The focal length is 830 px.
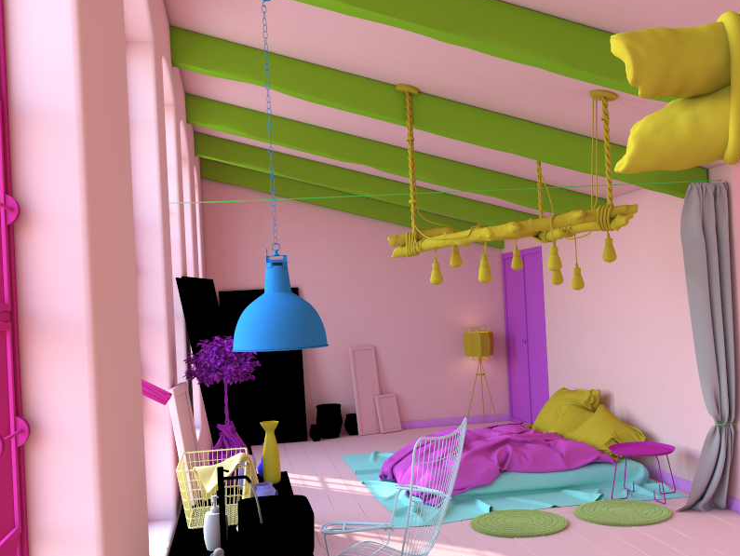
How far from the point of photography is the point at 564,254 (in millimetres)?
10313

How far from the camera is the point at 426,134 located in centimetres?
800

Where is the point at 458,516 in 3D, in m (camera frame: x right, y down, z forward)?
(0.78, 2.10, 7.21)

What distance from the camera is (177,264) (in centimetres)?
664

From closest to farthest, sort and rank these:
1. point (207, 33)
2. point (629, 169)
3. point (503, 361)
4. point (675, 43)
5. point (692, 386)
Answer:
point (675, 43) < point (629, 169) < point (207, 33) < point (692, 386) < point (503, 361)

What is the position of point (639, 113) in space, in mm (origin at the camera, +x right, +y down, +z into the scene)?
(1993, -1219, 6103)

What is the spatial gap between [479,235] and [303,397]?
6.31 meters

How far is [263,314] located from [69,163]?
2.09 metres

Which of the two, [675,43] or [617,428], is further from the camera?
[617,428]

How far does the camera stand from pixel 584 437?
336 inches

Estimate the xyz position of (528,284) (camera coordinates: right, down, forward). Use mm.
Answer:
(2249, 94, 11683)

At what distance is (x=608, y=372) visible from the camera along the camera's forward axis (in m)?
9.22

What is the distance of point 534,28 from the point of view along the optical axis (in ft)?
15.6

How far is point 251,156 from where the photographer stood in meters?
10.3

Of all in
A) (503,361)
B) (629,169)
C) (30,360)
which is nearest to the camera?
(629,169)

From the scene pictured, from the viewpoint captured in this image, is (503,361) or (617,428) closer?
(617,428)

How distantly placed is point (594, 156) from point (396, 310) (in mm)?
5870

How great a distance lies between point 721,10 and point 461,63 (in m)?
1.99

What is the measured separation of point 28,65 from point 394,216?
33.1 ft

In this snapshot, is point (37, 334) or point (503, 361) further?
point (503, 361)

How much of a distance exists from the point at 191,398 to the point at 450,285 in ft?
20.9

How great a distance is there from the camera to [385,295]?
489 inches

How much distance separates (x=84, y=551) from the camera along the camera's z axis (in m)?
2.30
